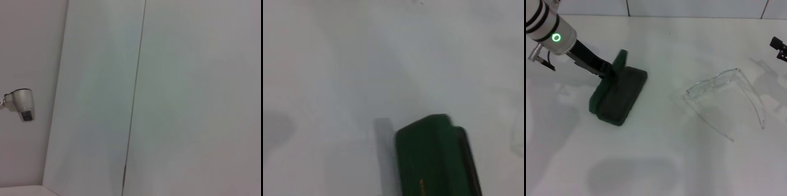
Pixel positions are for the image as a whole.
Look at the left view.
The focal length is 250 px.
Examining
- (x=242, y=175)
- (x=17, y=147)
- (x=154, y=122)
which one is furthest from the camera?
(x=17, y=147)

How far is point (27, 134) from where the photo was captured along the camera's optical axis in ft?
2.677

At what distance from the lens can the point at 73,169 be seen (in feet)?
2.315

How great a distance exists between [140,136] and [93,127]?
0.177 metres

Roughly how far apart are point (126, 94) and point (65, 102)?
28.5 cm

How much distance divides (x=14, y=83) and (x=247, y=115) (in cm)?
67.5

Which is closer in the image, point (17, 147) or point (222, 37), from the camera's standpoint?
point (222, 37)

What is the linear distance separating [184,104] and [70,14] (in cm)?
58.5

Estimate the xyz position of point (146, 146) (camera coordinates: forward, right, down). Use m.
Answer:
(0.523, 0.027, 0.101)

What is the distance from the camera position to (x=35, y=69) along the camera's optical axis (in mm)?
826

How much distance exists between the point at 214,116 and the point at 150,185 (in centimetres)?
19.3

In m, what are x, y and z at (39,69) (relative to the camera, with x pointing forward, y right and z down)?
(0.833, -0.316, -0.097)

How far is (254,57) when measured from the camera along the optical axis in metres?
0.397

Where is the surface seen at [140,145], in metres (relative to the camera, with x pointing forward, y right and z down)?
(0.535, 0.016, 0.101)

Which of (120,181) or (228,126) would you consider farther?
(120,181)

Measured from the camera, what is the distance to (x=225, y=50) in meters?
0.432

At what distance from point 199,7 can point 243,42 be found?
12.2cm

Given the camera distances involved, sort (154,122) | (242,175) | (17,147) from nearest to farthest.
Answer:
(242,175) → (154,122) → (17,147)

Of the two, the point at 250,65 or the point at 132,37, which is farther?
the point at 132,37

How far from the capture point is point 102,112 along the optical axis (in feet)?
2.130

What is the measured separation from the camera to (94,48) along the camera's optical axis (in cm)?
72.5

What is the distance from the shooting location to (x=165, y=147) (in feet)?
1.601

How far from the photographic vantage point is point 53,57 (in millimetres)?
870
